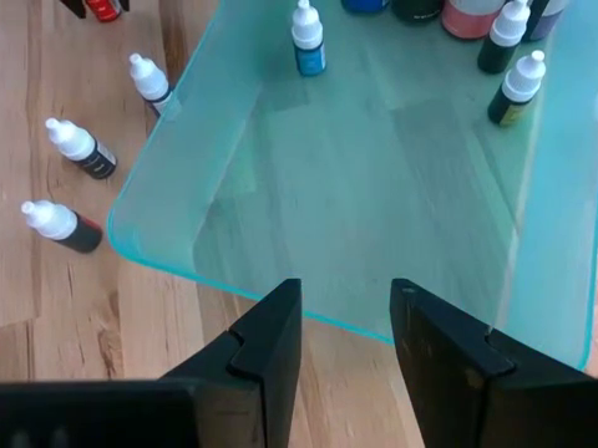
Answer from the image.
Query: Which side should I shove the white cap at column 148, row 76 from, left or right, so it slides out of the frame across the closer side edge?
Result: right
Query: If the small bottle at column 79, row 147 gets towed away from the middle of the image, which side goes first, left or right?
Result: left
